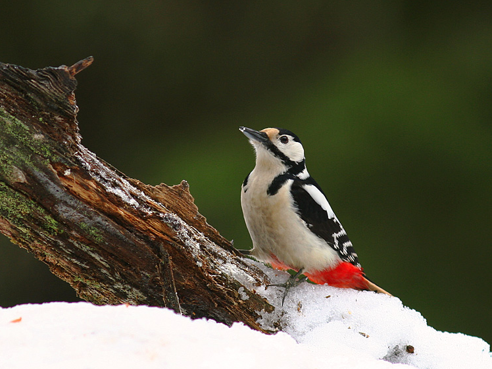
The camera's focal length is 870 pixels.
To fit around the woodpecker, the fingers should spread 81 millimeters.
Looking through the camera, the woodpecker is about 748 millimeters away.
